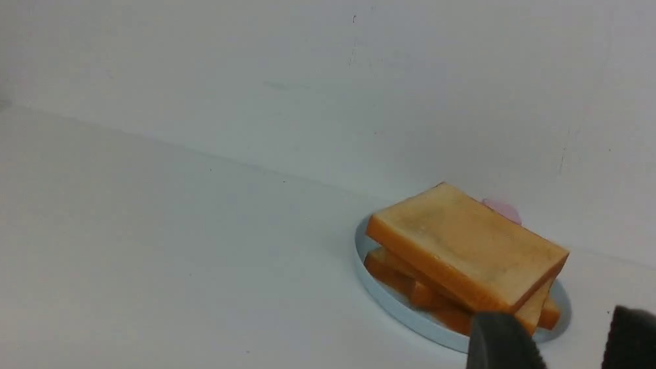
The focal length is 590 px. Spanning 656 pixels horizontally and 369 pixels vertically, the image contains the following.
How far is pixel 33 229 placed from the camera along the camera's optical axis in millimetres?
412

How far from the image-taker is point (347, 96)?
0.55 m

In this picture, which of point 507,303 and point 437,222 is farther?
point 437,222

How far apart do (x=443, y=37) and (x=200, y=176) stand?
9.85 inches

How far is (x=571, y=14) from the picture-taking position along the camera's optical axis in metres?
0.51

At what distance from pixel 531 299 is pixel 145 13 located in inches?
15.35

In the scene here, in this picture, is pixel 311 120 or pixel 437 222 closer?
pixel 437 222

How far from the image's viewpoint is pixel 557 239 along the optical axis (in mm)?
625

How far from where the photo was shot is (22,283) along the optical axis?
0.36 m

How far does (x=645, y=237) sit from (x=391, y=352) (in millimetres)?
372

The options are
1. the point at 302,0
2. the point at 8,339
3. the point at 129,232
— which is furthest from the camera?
the point at 302,0

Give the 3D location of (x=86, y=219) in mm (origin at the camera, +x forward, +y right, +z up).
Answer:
(440, -179, -26)

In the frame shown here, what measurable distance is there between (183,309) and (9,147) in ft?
0.77

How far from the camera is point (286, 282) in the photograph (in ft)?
1.44

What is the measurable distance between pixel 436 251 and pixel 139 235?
0.22 metres

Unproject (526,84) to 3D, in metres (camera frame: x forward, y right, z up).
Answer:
(0.542, 0.181, 0.091)

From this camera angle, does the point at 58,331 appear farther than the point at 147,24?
No

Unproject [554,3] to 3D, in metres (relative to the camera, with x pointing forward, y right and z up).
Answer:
(0.507, 0.192, 0.153)

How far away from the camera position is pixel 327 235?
1.693 ft

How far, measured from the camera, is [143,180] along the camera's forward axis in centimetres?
51.2

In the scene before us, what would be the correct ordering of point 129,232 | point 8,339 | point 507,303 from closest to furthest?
point 8,339 → point 507,303 → point 129,232

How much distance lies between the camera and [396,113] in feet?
1.82

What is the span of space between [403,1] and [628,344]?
1.449ft
